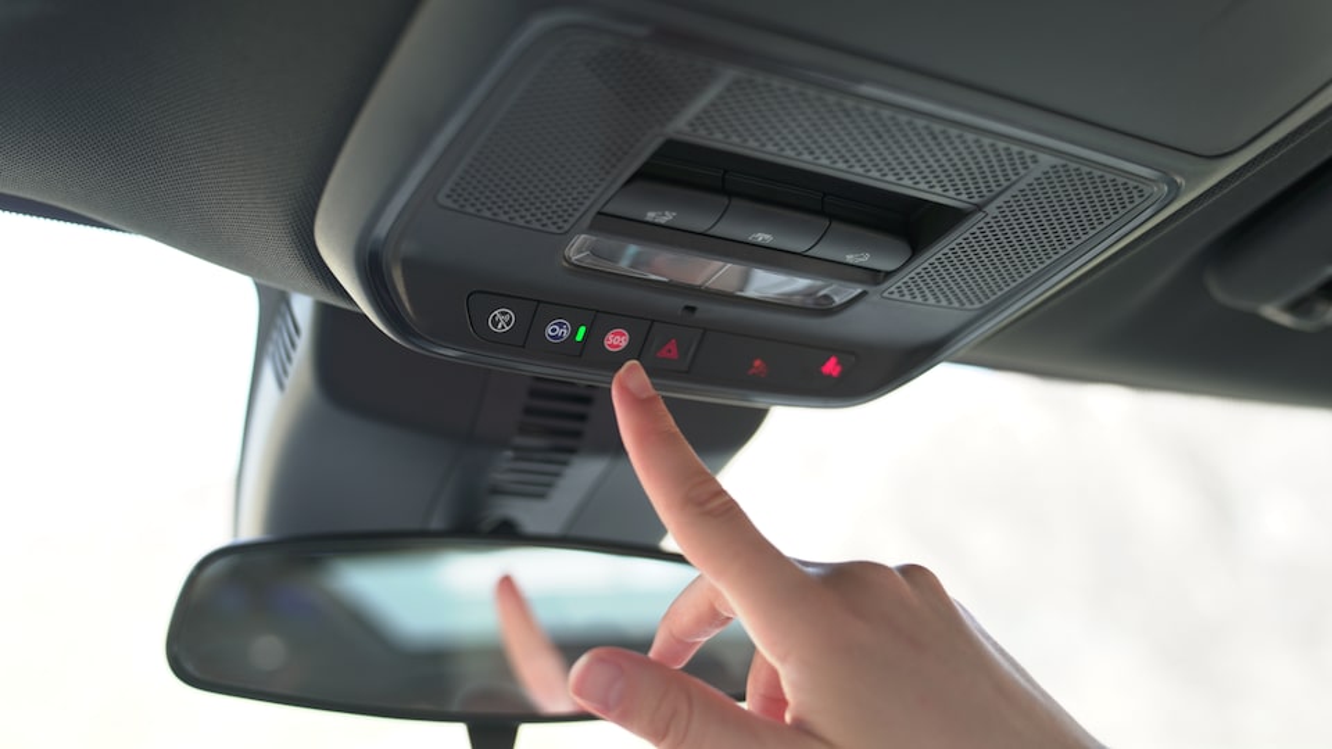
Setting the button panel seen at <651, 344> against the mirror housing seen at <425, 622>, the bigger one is the mirror housing.
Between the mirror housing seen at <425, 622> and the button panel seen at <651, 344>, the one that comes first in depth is the button panel.
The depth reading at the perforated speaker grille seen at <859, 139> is 43.3 cm.
